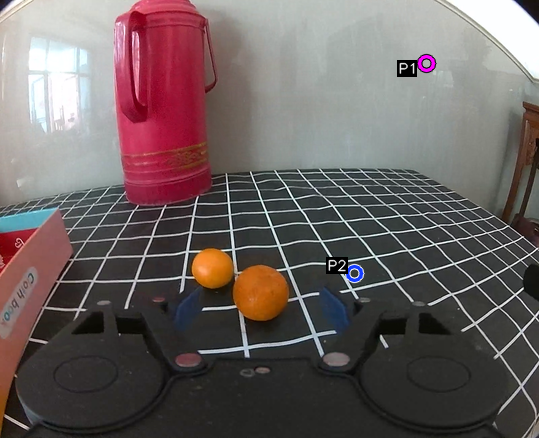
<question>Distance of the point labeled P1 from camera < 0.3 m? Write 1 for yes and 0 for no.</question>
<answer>0</answer>
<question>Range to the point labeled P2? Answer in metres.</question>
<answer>It's about 0.210 m away.</answer>
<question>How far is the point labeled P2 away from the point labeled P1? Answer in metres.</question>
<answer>Approximately 0.597 m.</answer>
